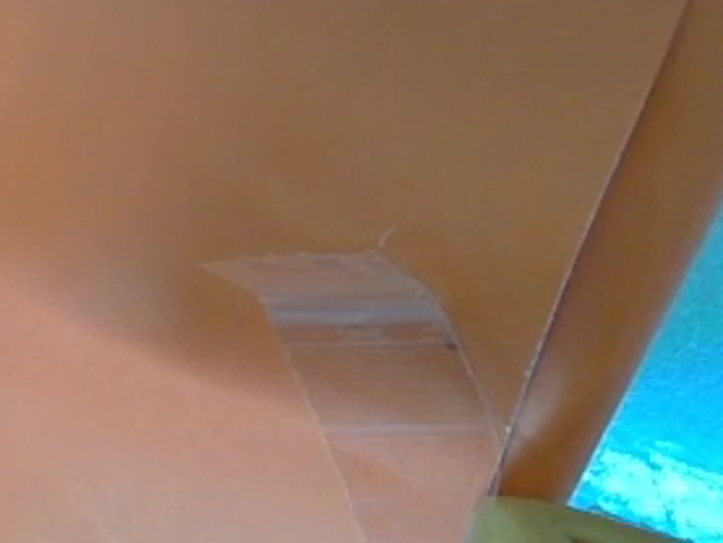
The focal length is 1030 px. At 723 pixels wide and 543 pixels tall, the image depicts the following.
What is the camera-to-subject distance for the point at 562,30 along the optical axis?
8.6cm

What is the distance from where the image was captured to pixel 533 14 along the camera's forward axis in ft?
0.283

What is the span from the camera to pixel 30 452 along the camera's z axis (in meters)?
0.131

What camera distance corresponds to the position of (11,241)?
0.115 metres

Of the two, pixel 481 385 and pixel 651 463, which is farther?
pixel 651 463

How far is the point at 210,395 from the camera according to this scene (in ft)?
0.379

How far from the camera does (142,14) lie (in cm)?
9.8

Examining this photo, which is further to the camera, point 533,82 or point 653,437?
point 653,437

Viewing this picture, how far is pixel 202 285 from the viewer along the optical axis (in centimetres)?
11.0

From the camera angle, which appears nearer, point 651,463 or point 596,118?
point 596,118

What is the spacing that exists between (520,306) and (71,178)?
0.160 ft

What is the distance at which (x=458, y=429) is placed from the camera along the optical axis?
0.344 feet

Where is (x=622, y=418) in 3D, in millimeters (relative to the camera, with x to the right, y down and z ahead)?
(38, 22, 167)

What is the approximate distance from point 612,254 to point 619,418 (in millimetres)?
80

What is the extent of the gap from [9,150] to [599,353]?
0.211 ft

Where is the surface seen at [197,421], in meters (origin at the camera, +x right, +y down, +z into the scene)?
(-0.019, 0.017, 0.118)

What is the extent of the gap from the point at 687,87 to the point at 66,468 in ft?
0.287

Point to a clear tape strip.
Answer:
(356, 364)
